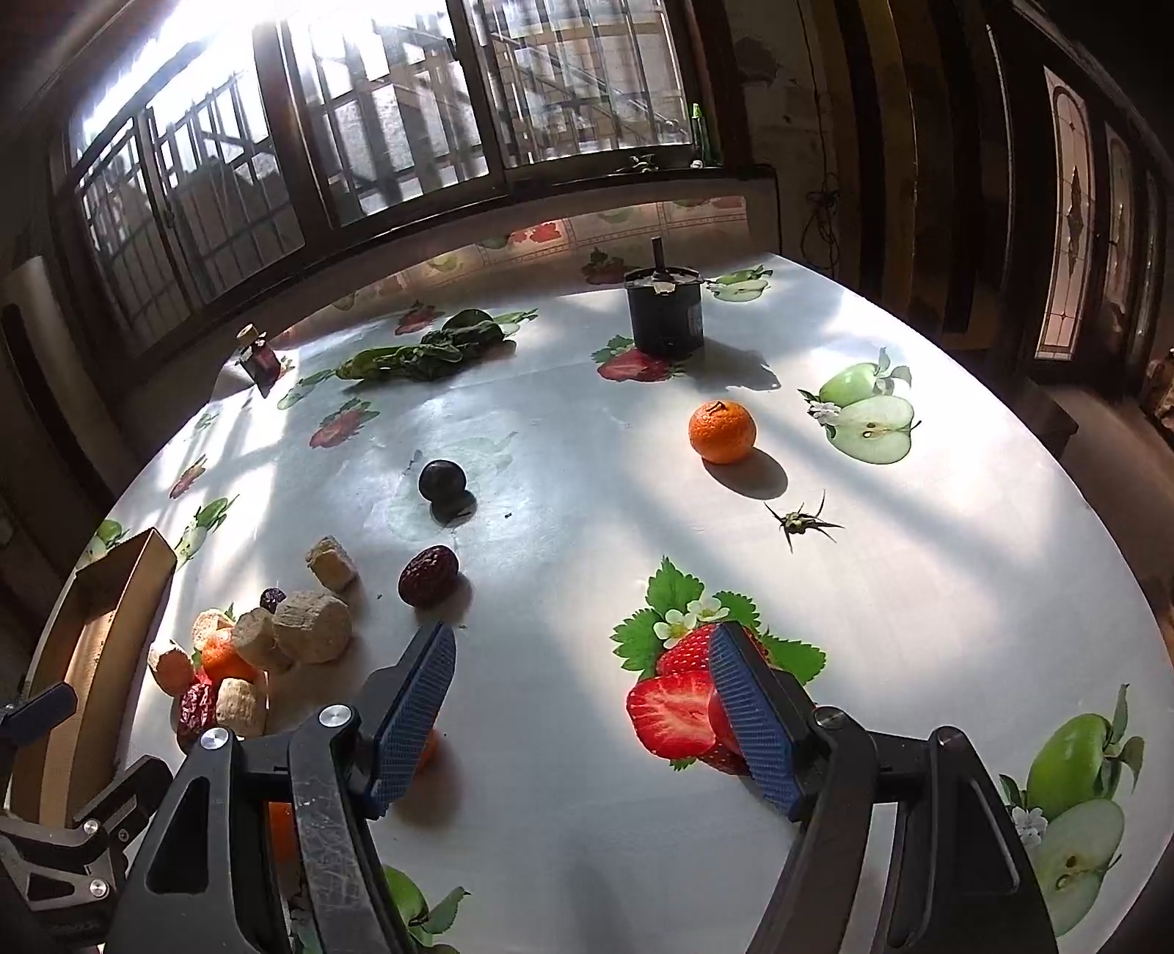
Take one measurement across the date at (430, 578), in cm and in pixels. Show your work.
Physical size ≈ 2.3 cm
Edge pixels: (411, 559), (448, 596)
Size in pixels = √((448 - 411)² + (596 - 559)²) = 52 px
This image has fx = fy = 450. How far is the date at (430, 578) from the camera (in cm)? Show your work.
Distance from the camera = focal length · physical size / size in pixels = 450 · 2.3 / 52 = 19.9 cm
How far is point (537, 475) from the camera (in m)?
0.248
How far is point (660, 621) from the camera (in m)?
0.167
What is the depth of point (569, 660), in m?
0.163
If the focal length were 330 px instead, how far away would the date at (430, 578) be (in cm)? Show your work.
Distance from the camera = focal length · physical size / size in pixels = 330 · 2.3 / 52 = 14.6 cm
